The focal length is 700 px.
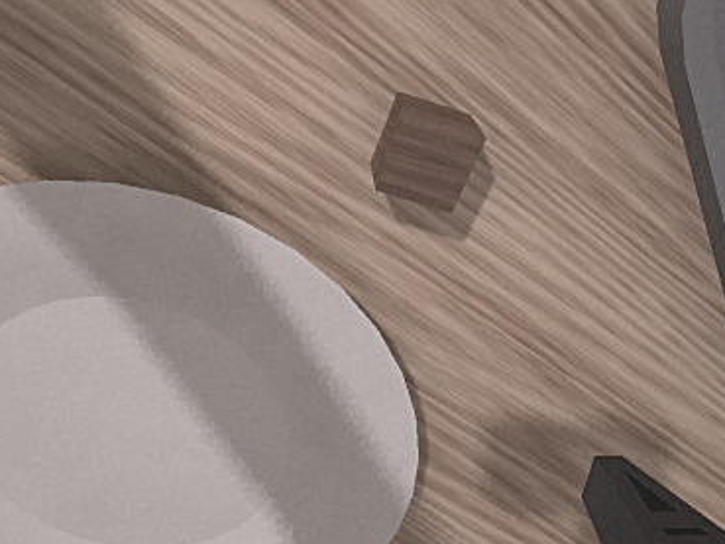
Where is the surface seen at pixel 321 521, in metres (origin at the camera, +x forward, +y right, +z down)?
(0.305, -0.019, 0.111)

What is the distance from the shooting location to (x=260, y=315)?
0.831 ft

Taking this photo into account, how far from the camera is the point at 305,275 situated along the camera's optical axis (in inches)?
9.38

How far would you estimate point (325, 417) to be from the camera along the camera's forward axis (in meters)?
0.279

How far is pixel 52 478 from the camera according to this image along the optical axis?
0.971ft

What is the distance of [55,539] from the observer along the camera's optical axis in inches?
12.30

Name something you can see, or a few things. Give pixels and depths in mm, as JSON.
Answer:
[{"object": "cube", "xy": [425, 152], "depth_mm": 212}, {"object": "plate", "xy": [120, 407], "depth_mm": 279}]

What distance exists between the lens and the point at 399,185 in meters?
0.217

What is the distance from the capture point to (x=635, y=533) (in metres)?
0.108

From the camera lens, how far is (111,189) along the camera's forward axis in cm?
21.8

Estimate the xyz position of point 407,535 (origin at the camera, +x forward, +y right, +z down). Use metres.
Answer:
(0.328, 0.020, 0.124)
